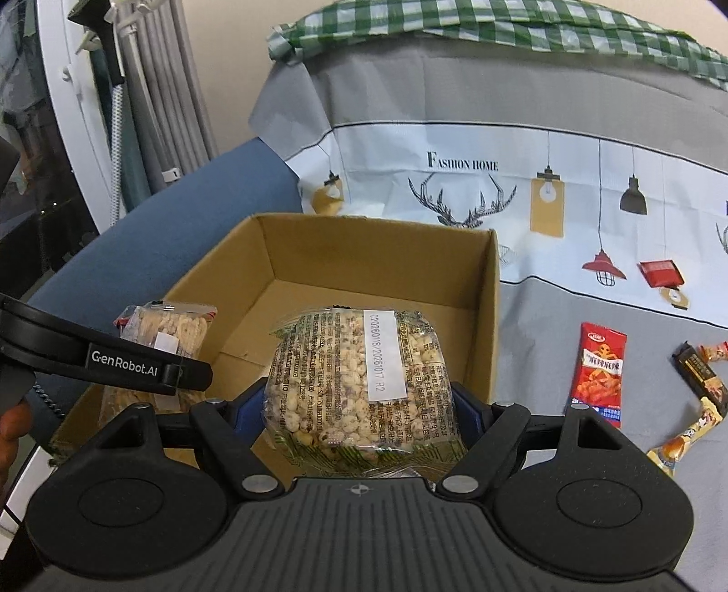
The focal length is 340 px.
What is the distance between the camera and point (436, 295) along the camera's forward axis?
37.0cm

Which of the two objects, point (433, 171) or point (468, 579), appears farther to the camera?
point (433, 171)

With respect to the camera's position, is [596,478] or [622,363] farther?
[622,363]

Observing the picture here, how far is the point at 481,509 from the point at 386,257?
0.325 metres

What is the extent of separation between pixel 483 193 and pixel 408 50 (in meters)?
0.288

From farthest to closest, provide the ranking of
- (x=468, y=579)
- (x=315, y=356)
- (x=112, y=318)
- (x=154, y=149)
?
(x=154, y=149), (x=112, y=318), (x=315, y=356), (x=468, y=579)

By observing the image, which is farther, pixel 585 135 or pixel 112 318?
pixel 585 135

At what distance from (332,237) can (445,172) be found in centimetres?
29.4

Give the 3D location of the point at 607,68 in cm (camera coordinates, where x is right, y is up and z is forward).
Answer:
(41.5, 39.8, 35.2)

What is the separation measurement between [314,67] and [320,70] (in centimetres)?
1.5

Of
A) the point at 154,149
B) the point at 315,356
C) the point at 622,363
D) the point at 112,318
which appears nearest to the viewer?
the point at 315,356

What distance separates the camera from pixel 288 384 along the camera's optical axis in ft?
0.381

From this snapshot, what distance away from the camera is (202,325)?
0.695 feet

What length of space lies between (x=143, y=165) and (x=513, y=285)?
33.72 inches

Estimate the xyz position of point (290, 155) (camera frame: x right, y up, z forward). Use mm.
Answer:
(-118, 252, 526)

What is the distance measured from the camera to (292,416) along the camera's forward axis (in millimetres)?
108

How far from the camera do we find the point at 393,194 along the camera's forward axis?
583 millimetres

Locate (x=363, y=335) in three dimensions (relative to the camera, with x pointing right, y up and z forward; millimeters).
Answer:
(1, -12, 131)

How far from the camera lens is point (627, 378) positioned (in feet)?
0.943

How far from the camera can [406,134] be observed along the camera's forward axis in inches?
21.00

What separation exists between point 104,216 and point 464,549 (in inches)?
46.83

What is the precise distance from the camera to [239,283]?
0.379 m

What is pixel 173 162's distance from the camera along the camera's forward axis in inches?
27.81
